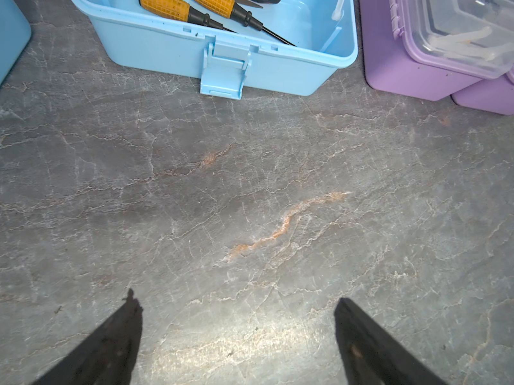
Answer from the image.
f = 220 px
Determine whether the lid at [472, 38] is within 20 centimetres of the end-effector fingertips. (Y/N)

N

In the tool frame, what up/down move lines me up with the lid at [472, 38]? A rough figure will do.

The gripper should go 0.12 metres up.

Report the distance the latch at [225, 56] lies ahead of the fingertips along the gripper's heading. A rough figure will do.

About 0.19 metres along the axis.

